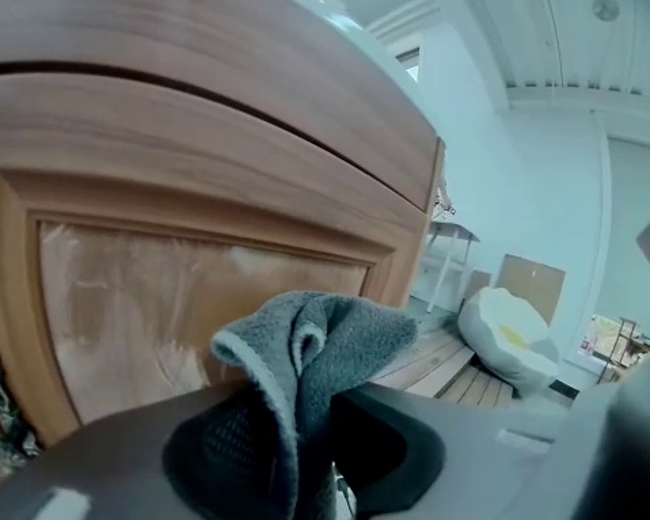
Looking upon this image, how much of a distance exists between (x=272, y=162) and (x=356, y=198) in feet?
0.17

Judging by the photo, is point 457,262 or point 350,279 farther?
point 457,262

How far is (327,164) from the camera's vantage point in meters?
0.10

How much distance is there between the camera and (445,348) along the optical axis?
1163 mm

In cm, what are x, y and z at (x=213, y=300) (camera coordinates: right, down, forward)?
(-4.9, 1.8, 8.2)

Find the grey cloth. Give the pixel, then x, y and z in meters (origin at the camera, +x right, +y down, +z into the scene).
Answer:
(312, 340), at (-0.005, 0.034, 0.084)

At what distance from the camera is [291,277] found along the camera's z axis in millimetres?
105

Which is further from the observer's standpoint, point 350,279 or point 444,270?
point 444,270

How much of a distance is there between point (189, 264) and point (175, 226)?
0.054ft

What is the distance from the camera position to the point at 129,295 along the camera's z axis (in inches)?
2.32

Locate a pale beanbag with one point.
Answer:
[506,331]

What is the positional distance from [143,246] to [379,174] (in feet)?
0.42

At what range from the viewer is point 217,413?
0.05 metres

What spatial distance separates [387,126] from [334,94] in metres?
0.04

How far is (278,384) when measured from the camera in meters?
0.07

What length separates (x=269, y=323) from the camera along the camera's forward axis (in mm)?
84

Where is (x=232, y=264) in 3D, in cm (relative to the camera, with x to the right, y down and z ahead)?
(-4.0, 0.1, 8.4)

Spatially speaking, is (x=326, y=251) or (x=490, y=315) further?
(x=490, y=315)

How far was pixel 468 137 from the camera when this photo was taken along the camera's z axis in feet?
7.00
